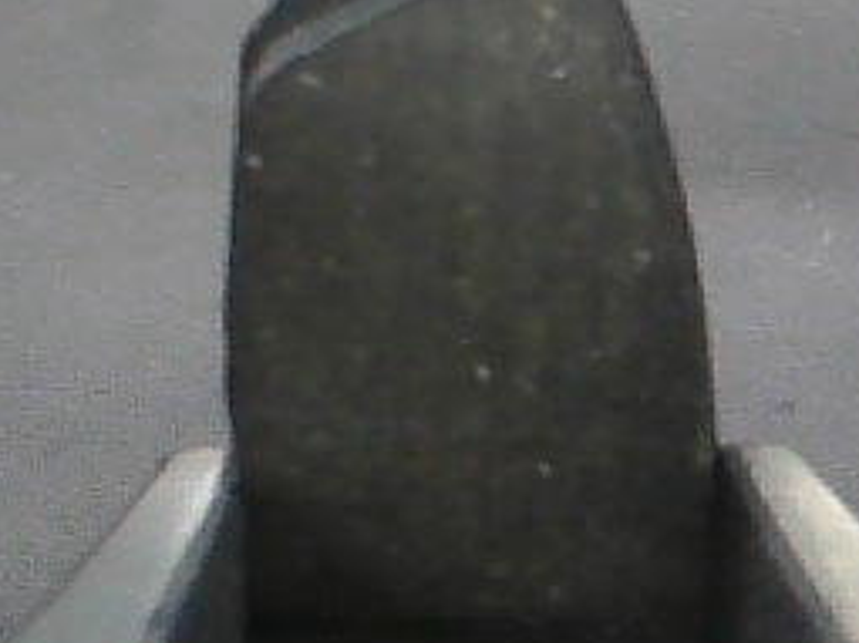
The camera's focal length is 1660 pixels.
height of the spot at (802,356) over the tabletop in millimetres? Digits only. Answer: 0
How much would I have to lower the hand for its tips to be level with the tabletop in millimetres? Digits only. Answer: 273
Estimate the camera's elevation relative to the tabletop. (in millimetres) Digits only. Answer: 361
